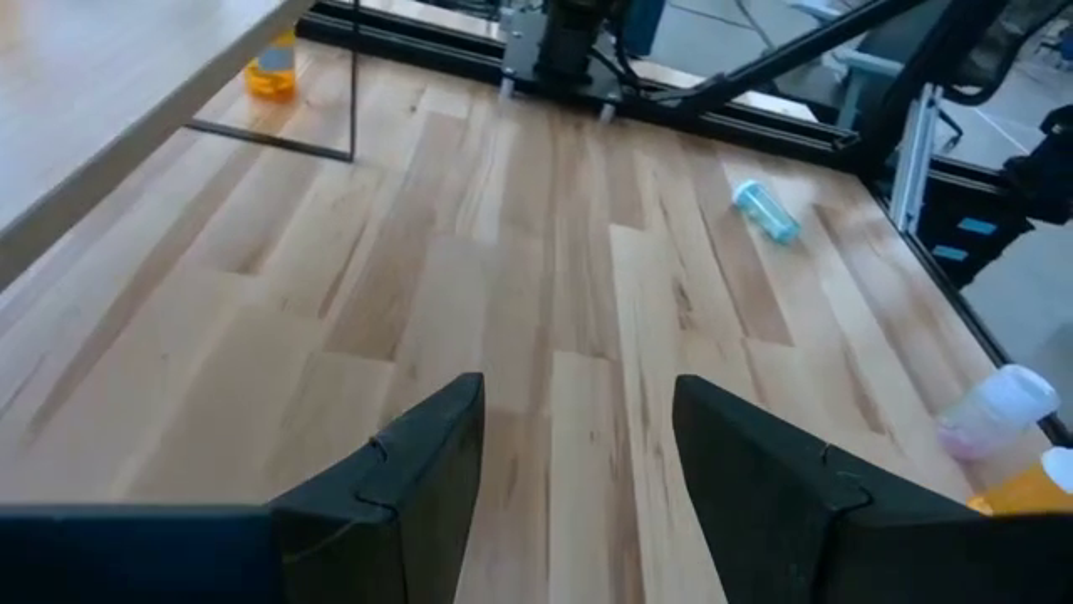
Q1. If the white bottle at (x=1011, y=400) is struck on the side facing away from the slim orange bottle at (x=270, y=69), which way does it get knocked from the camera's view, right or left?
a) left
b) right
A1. a) left

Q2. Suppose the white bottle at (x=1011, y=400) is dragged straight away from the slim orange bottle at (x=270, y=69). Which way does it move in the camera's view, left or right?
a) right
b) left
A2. a) right

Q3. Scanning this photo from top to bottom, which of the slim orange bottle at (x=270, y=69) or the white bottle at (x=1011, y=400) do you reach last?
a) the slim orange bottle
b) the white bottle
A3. b) the white bottle

